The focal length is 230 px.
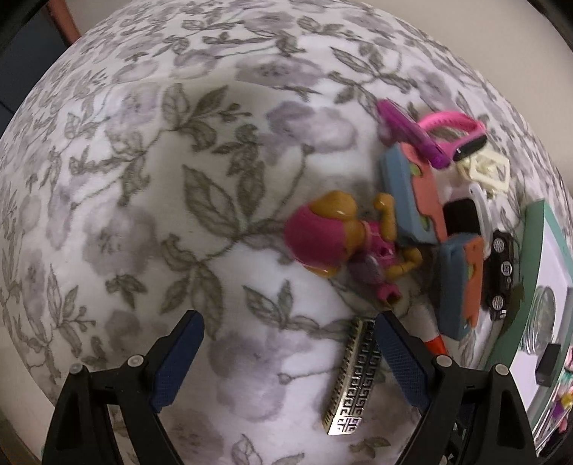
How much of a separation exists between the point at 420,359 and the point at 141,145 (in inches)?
8.50

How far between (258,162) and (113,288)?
13.2cm

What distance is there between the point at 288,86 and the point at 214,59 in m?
0.085

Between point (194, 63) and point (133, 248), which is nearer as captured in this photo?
point (133, 248)

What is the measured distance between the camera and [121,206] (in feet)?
0.450

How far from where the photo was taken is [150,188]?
141 millimetres

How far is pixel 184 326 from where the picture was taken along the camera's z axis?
9.0 cm

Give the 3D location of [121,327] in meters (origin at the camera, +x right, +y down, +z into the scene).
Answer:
(-0.113, 0.062, 0.120)

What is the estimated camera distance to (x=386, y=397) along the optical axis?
12.0cm

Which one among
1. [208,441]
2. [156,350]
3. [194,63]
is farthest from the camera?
[194,63]

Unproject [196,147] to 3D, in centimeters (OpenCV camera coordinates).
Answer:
(-6.3, -6.1, 14.9)

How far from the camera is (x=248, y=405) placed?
4.57 inches

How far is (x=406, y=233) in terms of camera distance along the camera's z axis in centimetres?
12.0

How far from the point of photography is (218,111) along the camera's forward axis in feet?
0.512

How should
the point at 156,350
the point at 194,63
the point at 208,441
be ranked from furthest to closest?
1. the point at 194,63
2. the point at 208,441
3. the point at 156,350

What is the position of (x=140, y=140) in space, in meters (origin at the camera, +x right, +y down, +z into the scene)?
(-0.115, -0.075, 0.148)

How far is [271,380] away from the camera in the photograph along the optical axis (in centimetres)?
12.1

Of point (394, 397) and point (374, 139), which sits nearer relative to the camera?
point (394, 397)

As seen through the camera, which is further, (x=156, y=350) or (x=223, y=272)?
(x=223, y=272)

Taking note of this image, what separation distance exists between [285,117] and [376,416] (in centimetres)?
22.7

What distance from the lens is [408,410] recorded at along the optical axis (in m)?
0.118

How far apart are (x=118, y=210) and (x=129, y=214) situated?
0.012 meters

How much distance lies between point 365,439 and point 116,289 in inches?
8.25
